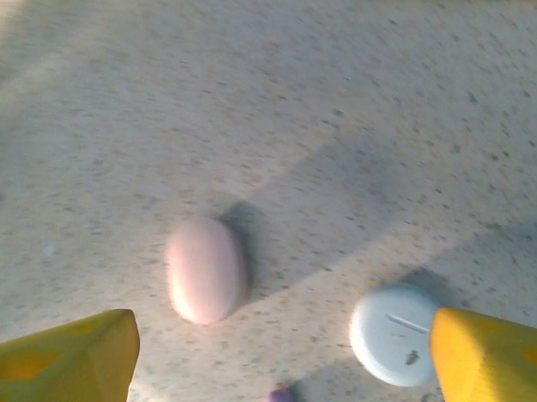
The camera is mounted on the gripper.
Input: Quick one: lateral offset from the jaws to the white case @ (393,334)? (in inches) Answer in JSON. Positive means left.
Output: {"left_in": -2.1}
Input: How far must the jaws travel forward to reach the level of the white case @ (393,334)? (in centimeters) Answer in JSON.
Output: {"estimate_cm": 6.1}
